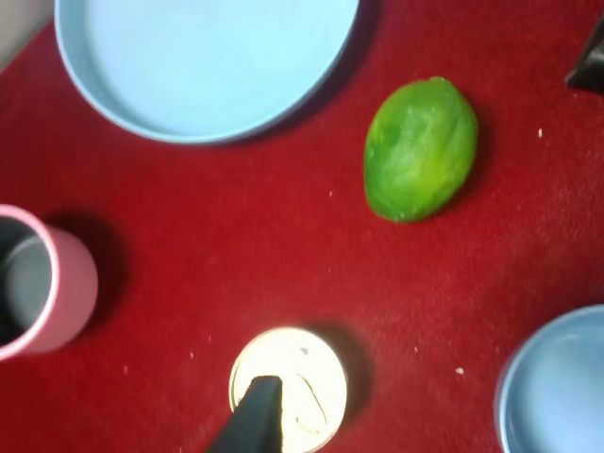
Which object, the spot at x=13, y=186 or the spot at x=355, y=384, has more distance to the camera?
(A) the spot at x=13, y=186
(B) the spot at x=355, y=384
Answer: (A)
Could you check if the spot at x=227, y=288 is closer to the camera than 200 mm?
(A) Yes
(B) No
Answer: (B)
Estimate depth: the pink saucepan near x=42, y=282.
(A) 391 mm
(B) 225 mm
Answer: (A)
What is the distance between the camera and the spot at x=536, y=324?
(A) 527 mm
(B) 341 mm
Answer: (B)
